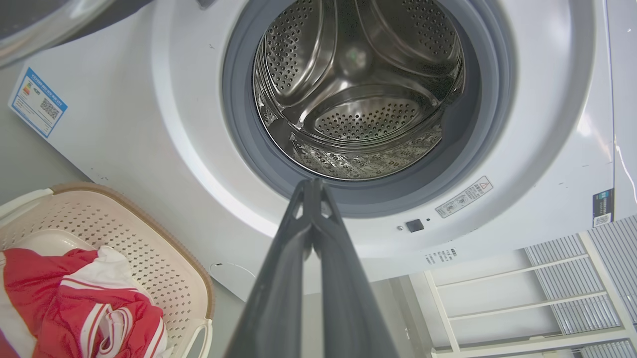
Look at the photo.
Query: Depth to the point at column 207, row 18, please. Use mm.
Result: 269 mm, roughly.
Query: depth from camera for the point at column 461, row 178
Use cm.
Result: Roughly 33.3 cm from the viewpoint.
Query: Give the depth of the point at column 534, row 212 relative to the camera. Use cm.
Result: 32.1 cm, roughly.
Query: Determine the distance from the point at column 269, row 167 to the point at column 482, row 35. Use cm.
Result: Straight line: 30.3 cm.
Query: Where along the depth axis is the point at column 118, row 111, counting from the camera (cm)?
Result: 33.3 cm from the camera.
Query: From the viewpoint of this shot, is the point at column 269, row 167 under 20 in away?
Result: Yes.
